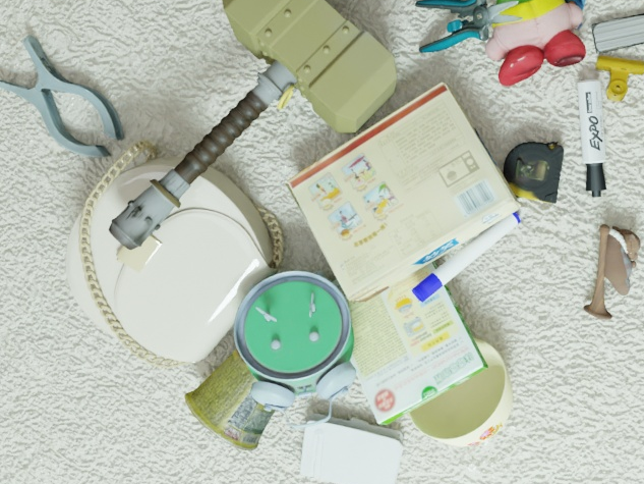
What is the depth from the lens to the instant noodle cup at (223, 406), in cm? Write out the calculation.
Edge pixels: (201, 383), (257, 445)
Real size across the view ≈ 9.5 cm
Apparent size = √((257 - 201)² + (445 - 383)²) = 84 px
Focal length ≈ 930 px
Depth = focal length · real size / apparent size = 930 · 9.5 / 84 = 105.2 cm
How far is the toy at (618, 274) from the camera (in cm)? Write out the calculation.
Edge pixels: (621, 228), (603, 319)
Real size across the view ≈ 10.0 cm
Apparent size = √((621 - 603)² + (319 - 228)²) = 93 px
Depth = focal length · real size / apparent size = 930 · 10.0 / 93 = 100.0 cm
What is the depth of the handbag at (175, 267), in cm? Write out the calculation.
Edge pixels: (221, 171), (102, 330)
Real size across the view ≈ 22.4 cm
Apparent size = √((221 - 102)² + (330 - 171)²) = 199 px
Depth = focal length · real size / apparent size = 930 · 22.4 / 199 = 104.7 cm
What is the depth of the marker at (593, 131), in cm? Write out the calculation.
Edge pixels: (589, 79), (596, 197)
Real size across the view ≈ 12.6 cm
Apparent size = √((596 - 589)² + (197 - 79)²) = 118 px
Depth = focal length · real size / apparent size = 930 · 12.6 / 118 = 99.3 cm
